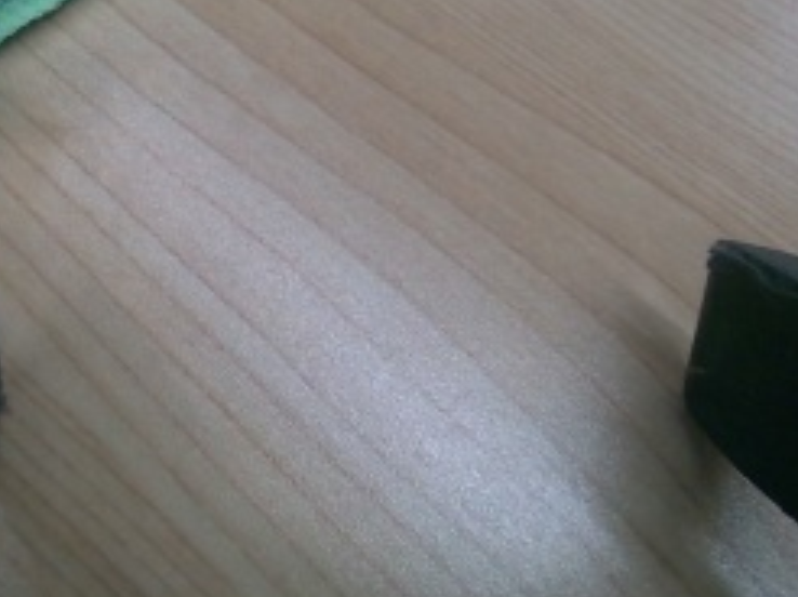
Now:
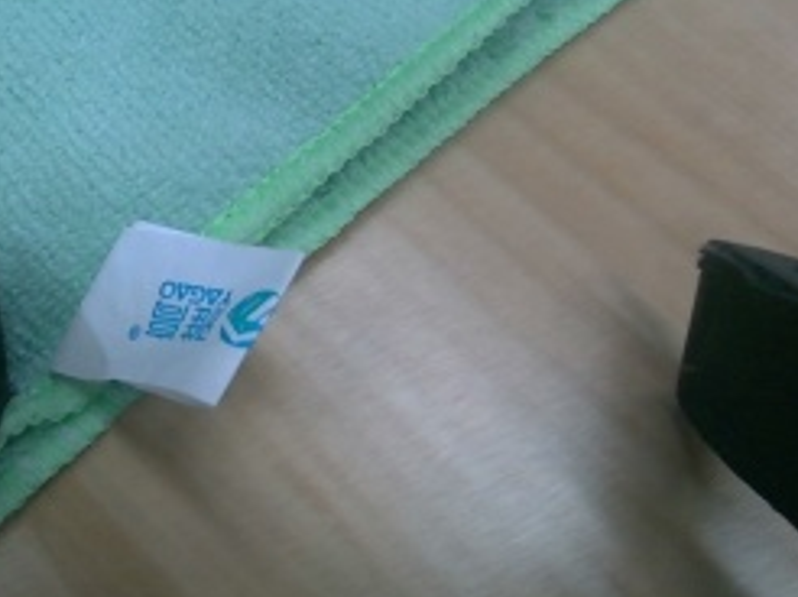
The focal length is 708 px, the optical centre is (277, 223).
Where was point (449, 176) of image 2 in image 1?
out of view
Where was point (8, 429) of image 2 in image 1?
out of view
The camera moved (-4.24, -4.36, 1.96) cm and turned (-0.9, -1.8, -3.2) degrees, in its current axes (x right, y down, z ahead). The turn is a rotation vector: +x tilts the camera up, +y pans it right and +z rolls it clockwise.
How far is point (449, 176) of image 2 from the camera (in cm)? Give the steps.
Match in image 1: out of view, so can't triangulate
Depth by eye ≈ 11.0 cm
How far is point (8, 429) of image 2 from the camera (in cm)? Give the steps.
Match in image 1: out of view, so can't triangulate
Depth by eye ≈ 9.3 cm
